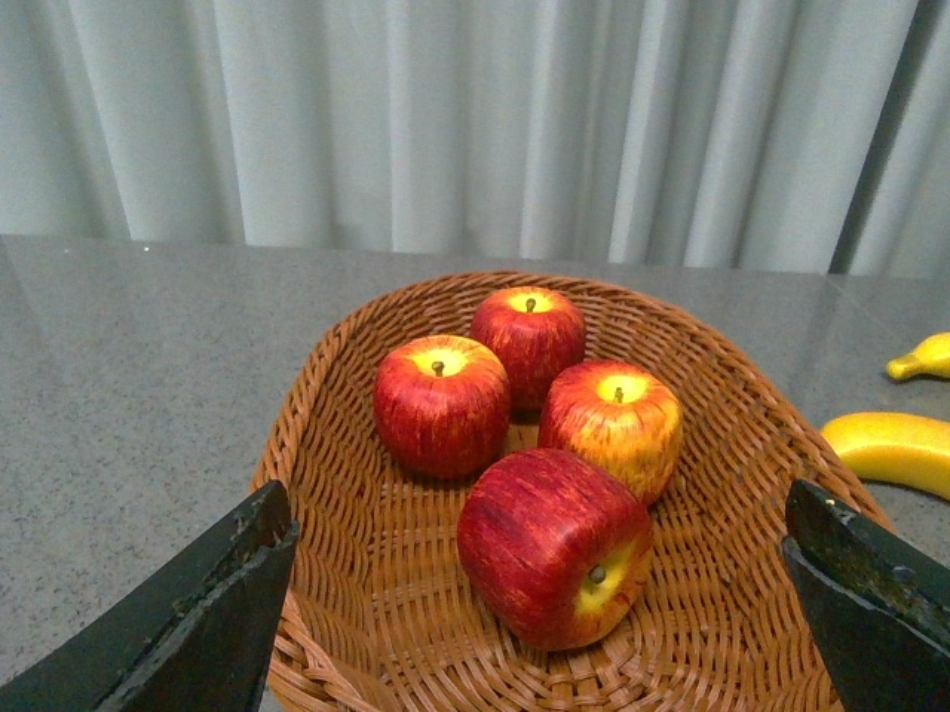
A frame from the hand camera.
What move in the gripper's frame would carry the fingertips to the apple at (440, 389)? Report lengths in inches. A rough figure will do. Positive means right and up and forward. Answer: (-1, -3, 6)
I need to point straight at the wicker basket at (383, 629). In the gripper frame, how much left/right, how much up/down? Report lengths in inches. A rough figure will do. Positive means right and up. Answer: (-2, -5)
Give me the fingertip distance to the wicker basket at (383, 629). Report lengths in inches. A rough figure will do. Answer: 6
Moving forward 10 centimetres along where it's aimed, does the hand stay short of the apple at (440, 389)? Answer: yes
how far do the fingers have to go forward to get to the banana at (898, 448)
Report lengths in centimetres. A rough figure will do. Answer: 18
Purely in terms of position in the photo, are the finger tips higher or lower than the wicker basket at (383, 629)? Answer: higher
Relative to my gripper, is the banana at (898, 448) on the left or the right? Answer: right
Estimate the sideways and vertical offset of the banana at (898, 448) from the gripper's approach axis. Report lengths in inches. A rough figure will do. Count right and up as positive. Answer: (9, -5)
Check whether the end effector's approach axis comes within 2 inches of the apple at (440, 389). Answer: no
